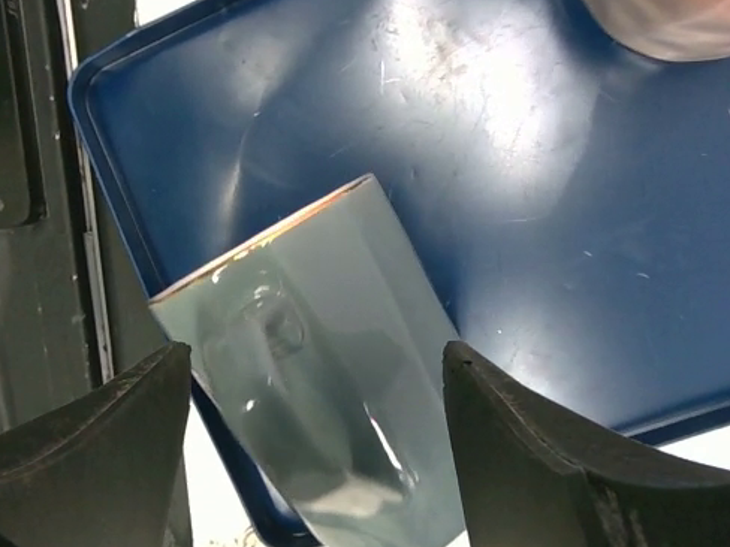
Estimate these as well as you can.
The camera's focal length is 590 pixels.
| the mug located at (335, 407) distance from lens (mm) | 155 |
| the spot at (74, 342) range from camera (mm) | 251 |
| the spot at (394, 419) camera distance (mm) | 160 |
| camera-to-spot at (709, 507) distance (mm) | 45 |
| the spot at (317, 26) depth estimate (mm) | 219 |
| the spot at (660, 21) distance from lens (mm) | 180 |
